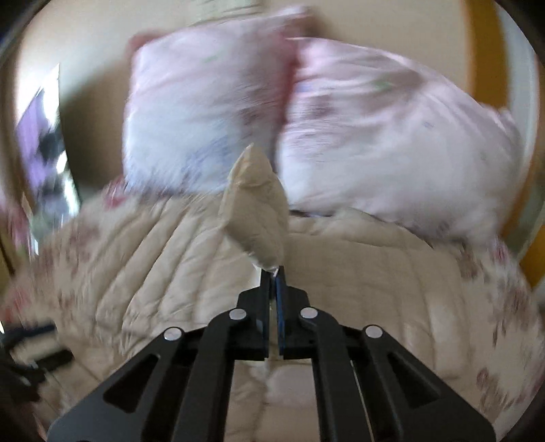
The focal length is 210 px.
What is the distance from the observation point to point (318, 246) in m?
0.28

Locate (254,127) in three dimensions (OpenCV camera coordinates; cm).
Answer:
(-2.6, -16.1, 32.6)

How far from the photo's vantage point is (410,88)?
0.780ft

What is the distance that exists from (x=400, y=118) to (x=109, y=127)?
0.82 meters

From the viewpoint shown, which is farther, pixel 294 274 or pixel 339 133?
pixel 339 133

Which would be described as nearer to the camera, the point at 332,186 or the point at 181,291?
the point at 181,291

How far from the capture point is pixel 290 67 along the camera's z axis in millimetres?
293

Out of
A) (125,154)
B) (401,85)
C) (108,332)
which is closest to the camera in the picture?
(108,332)

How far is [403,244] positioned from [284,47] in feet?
1.27

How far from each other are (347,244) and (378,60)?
0.986 ft

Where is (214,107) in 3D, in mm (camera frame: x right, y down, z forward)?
(-95, -198, 311)

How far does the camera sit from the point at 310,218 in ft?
1.08

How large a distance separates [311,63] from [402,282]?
371 millimetres

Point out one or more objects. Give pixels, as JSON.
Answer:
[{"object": "beige jacket", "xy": [254, 211]}]

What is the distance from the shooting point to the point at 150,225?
0.969 feet

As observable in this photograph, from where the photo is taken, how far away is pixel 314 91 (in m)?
0.29

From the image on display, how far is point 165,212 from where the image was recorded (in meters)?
0.31

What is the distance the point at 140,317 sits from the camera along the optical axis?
0.18 metres
